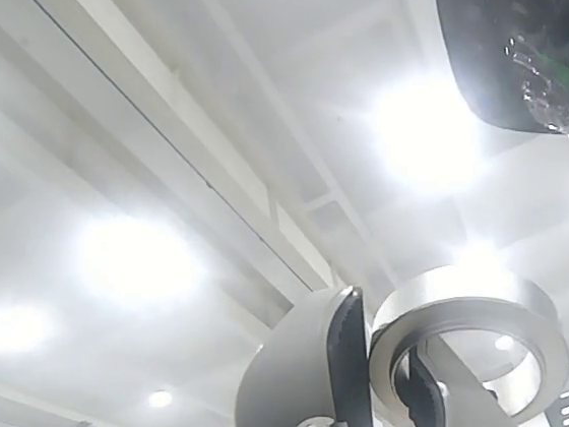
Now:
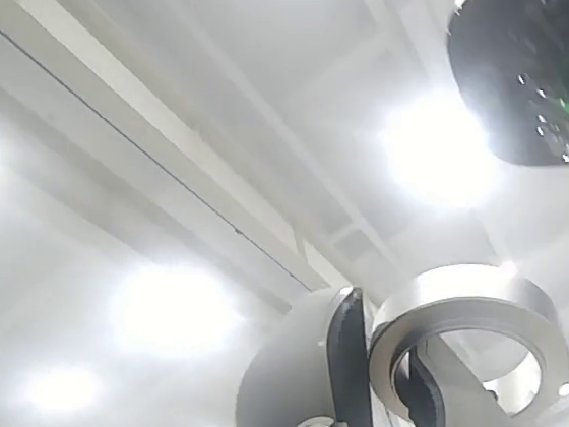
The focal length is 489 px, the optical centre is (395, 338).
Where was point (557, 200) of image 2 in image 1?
[535, 199]
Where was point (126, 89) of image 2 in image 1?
[107, 21]
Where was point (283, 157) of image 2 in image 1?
[266, 115]
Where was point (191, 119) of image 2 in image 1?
[173, 62]
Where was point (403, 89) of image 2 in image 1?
[397, 64]
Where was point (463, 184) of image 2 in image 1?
[446, 169]
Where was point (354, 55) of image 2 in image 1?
[351, 21]
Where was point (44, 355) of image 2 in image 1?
out of view
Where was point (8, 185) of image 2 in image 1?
out of view
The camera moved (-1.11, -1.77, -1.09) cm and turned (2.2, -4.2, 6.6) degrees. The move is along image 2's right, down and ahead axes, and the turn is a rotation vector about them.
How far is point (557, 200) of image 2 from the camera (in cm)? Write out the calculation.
In image 1: (535, 199)
Lens distortion: small
Without the rotation = (535, 199) rotated by (-2.2, 4.2, -6.6) degrees = (557, 199)
Shift in y = 199 - 200 = -1 px, too small to triangulate
Depth ≈ 580.4 cm
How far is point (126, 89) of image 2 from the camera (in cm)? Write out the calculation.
In image 1: (107, 21)
Lens distortion: too large to triangulate
Depth ≈ 369.9 cm
